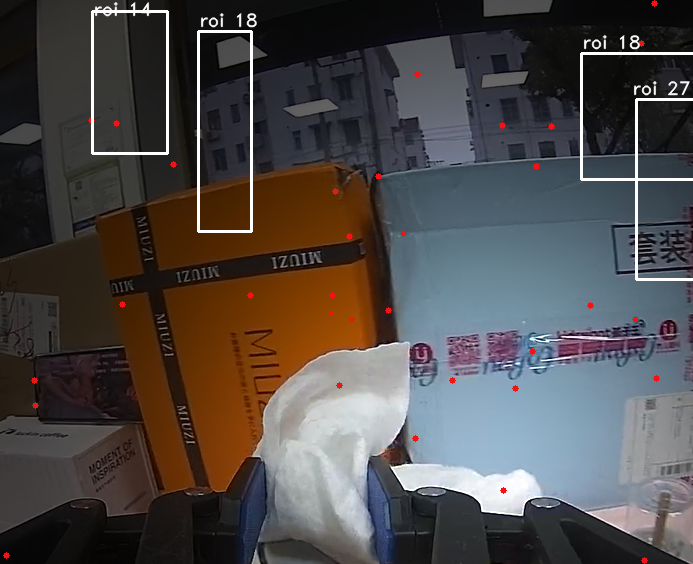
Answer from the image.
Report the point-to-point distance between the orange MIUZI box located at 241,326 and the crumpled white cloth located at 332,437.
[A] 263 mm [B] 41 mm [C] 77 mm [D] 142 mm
[A] 263 mm
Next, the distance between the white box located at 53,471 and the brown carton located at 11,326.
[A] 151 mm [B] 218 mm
[B] 218 mm
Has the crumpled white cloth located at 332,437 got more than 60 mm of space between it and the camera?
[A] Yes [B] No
[A] Yes
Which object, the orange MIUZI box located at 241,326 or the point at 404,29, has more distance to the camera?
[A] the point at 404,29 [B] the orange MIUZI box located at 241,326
[A] the point at 404,29
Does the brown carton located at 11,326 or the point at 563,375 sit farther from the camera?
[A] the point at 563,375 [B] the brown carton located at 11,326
[B] the brown carton located at 11,326
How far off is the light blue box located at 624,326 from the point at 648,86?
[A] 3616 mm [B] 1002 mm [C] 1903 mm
[A] 3616 mm
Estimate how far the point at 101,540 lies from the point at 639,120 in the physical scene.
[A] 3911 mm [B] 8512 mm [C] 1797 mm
[A] 3911 mm
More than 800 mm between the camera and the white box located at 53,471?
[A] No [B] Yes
[A] No
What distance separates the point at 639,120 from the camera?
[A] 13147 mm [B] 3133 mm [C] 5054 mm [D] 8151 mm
[B] 3133 mm
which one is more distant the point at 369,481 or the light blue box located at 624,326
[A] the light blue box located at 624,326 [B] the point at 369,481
[A] the light blue box located at 624,326
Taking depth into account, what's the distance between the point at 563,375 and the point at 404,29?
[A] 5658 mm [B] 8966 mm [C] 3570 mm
[C] 3570 mm
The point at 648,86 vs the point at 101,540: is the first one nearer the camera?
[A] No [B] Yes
[A] No
